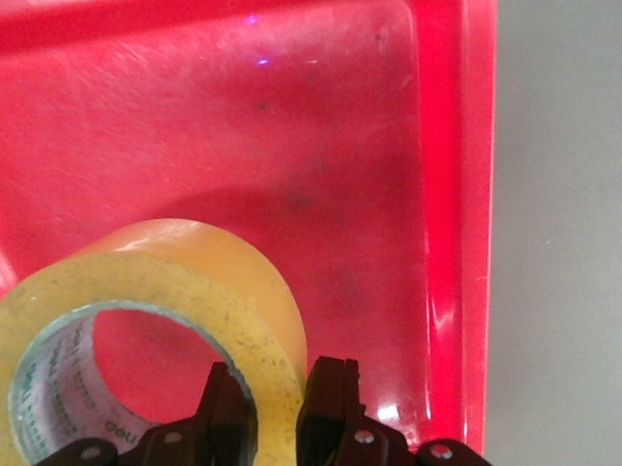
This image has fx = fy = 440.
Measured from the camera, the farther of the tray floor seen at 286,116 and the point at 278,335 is the tray floor seen at 286,116.
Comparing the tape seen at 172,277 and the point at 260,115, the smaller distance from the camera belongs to the tape seen at 172,277.
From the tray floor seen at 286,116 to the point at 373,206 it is 0.06 m.
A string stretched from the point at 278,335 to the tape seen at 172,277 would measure 0.03 m.
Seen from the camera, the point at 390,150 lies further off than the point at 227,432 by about 0.10 m.
